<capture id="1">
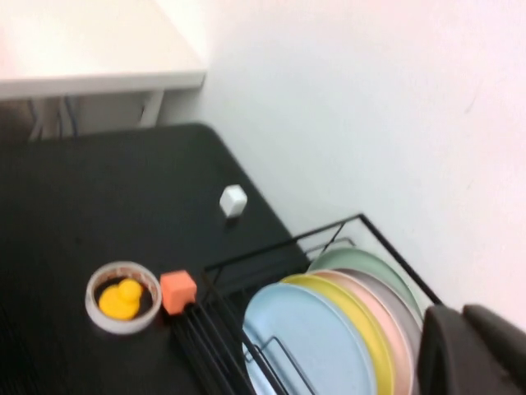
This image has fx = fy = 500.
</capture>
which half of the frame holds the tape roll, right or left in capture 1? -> left
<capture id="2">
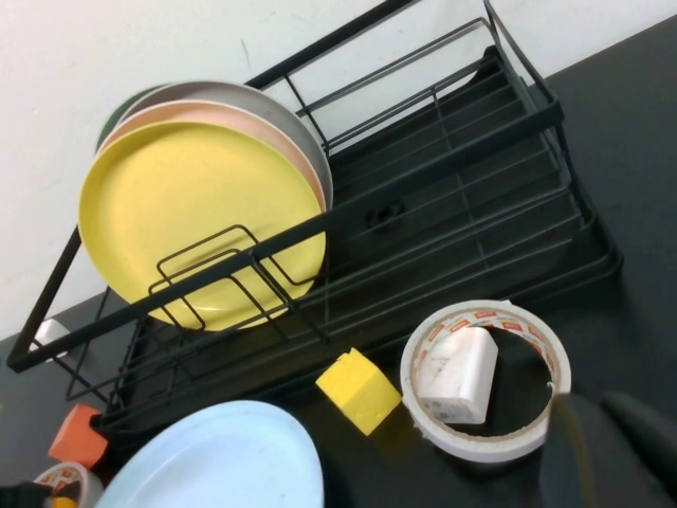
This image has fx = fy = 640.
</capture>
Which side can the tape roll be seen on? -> right
